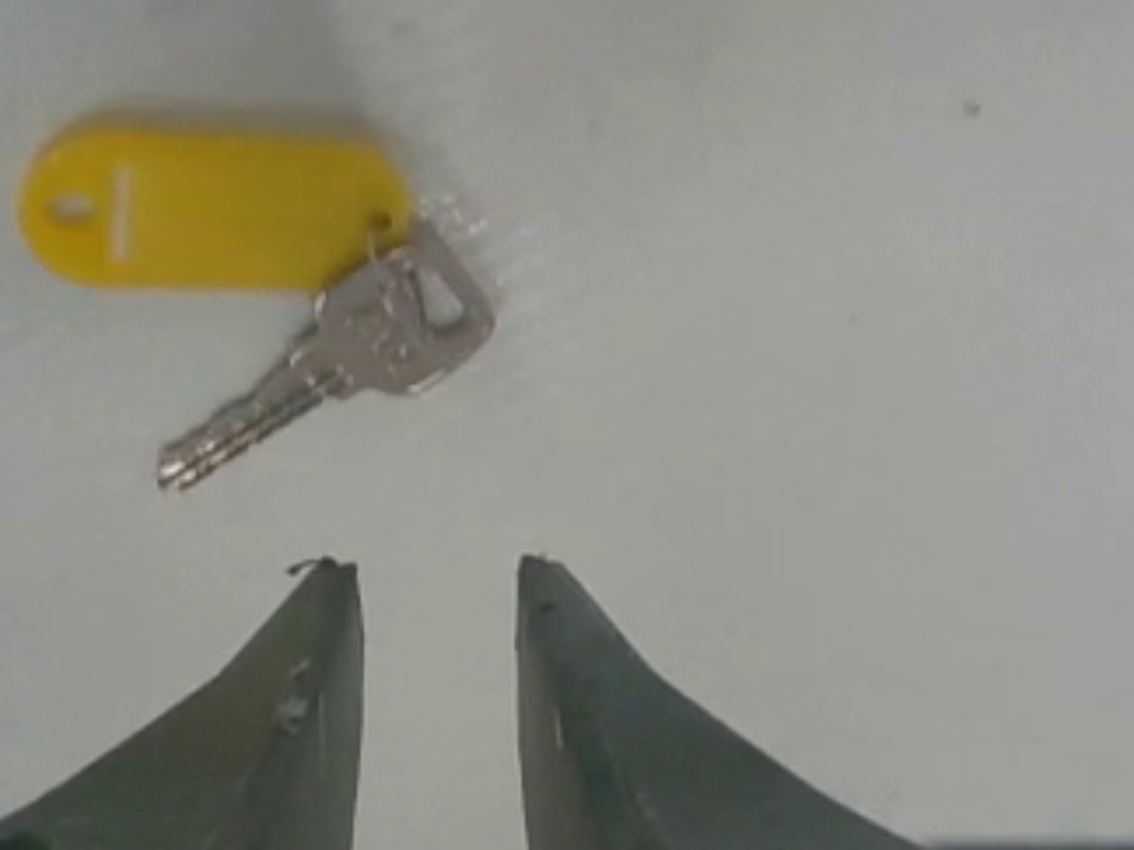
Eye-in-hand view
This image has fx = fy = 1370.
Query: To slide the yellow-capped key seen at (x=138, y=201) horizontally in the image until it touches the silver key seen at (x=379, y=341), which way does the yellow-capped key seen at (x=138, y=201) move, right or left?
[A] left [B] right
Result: B
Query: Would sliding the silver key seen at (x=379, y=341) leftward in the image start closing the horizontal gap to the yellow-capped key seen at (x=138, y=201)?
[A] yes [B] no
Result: A
